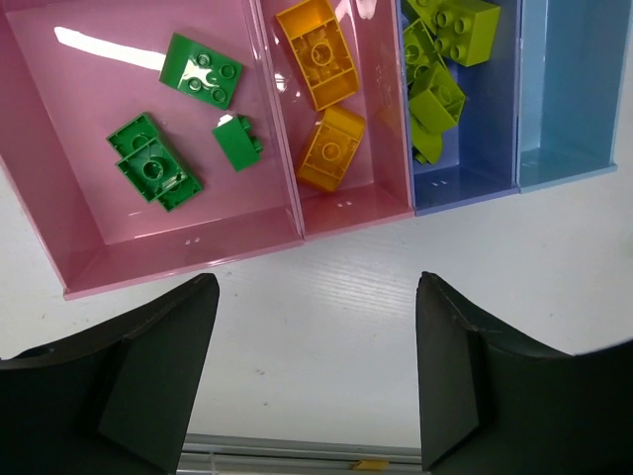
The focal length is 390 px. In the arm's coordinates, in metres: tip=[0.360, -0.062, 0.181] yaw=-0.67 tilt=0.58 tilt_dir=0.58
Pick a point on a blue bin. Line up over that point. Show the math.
Blue bin: at (575, 39)
Spot straight below the gripper: (267, 193)
Error right in the picture ≈ 0.219 m
Error up in the picture ≈ 0.111 m
Picture right, in the arm's axes = (cos(yaw), sin(yaw)) = (cos(-0.67), sin(-0.67)) = (0.784, -0.621)
Picture up, in the arm's axes = (-sin(yaw), cos(yaw)) = (0.621, 0.784)
Move = error right × picture right + error up × picture up = 0.219 × (0.784, -0.621) + 0.111 × (0.621, 0.784) = (0.241, -0.049) m
Goal = tip + move = (0.360, -0.062) + (0.241, -0.049) = (0.601, -0.111) m
Length of the move = √(0.241² + (-0.049)²) = 0.246 m
Lined up before moving (within 0.02 m)? 0.246 ≥ 0.02, so no
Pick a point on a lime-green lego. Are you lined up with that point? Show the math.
Lime-green lego: at (467, 22)
Spot straight below the gripper: (267, 193)
Error right in the picture ≈ 0.118 m
Error up in the picture ≈ 0.113 m
Picture right, in the arm's axes = (cos(yaw), sin(yaw)) = (cos(-0.67), sin(-0.67)) = (0.784, -0.621)
Picture up, in the arm's axes = (-sin(yaw), cos(yaw)) = (0.621, 0.784)
Move = error right × picture right + error up × picture up = 0.118 × (0.784, -0.621) + 0.113 × (0.621, 0.784) = (0.163, 0.015) m
Goal = tip + move = (0.360, -0.062) + (0.163, 0.015) = (0.523, -0.047) m
Length of the move = √(0.163² + 0.015²) = 0.164 m
Lined up (within 0.02 m)? 0.164 ≥ 0.02, so no
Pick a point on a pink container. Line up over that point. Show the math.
Pink container: at (82, 59)
Spot straight below the gripper: (267, 193)
Error right in the picture ≈ -0.117 m
Error up in the picture ≈ 0.094 m
Picture right, in the arm's axes = (cos(yaw), sin(yaw)) = (cos(-0.67), sin(-0.67)) = (0.784, -0.621)
Picture up, in the arm's axes = (-sin(yaw), cos(yaw)) = (0.621, 0.784)
Move = error right × picture right + error up × picture up = -0.117 × (0.784, -0.621) + 0.094 × (0.621, 0.784) = (-0.033, 0.146) m
Goal = tip + move = (0.360, -0.062) + (-0.033, 0.146) = (0.327, 0.084) m
Length of the move = √((-0.033)² + 0.146²) = 0.150 m
Lined up before moving (within 0.02 m)? 0.150 ≥ 0.02, so no
